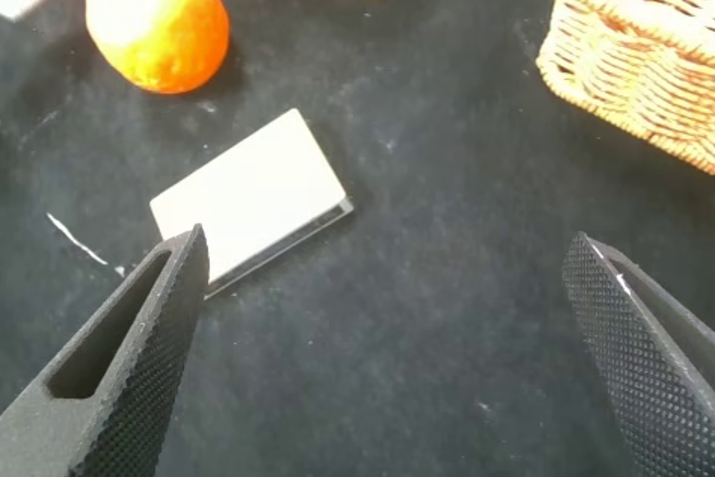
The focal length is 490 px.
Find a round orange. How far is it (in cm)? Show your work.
Pixel: (160, 32)
Endpoints: (95, 43), (228, 43)
Apparent size = 228 − 95 = 133 px
Actual size ≈ 7.1 cm
Depth = focal length × actual size / apparent size = 490 × 7.1 / 133 = 26.2 cm
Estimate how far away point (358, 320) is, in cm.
24.3
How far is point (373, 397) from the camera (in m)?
0.232
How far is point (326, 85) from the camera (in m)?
0.282
